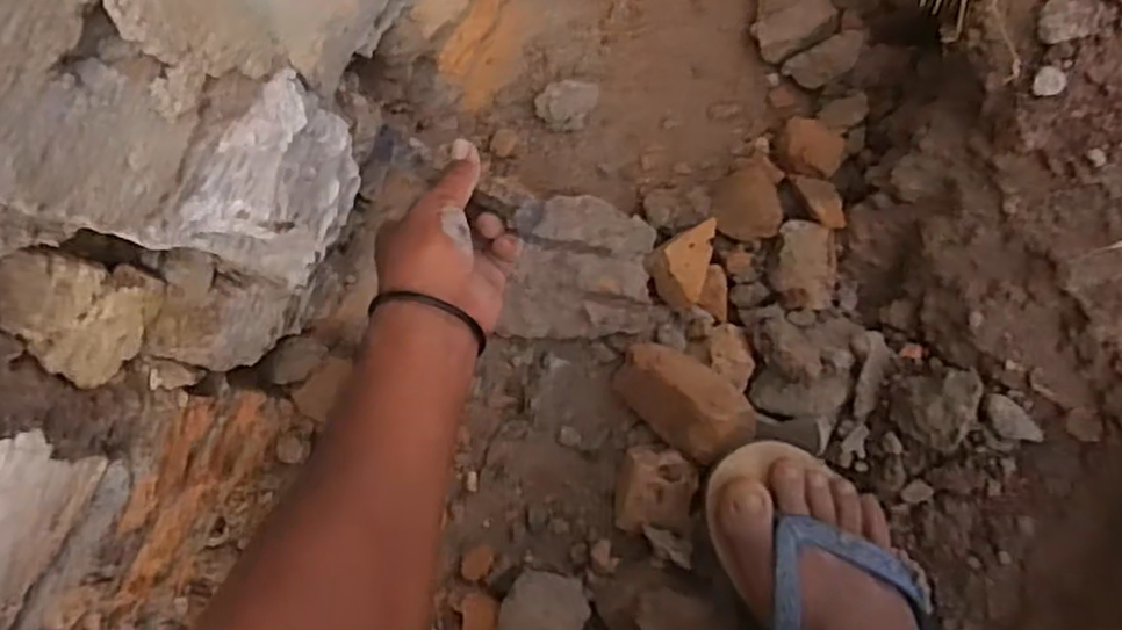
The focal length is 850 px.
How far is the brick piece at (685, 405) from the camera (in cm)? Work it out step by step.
Edge pixels: (627, 352), (748, 442)
Actual size: about 11.5 cm
Apparent size = sqrt((748 - 627)^2 + (442 - 352)^2) = 151 px
Depth = focal length * actual size / apparent size = 850 * 11.5 / 151 = 64.7 cm
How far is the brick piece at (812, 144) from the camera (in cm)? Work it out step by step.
Edge pixels: (777, 146), (846, 146)
Actual size: about 5.5 cm
Apparent size = 846 - 777 = 69 px
Depth = focal length * actual size / apparent size = 850 * 5.5 / 69 = 67.8 cm
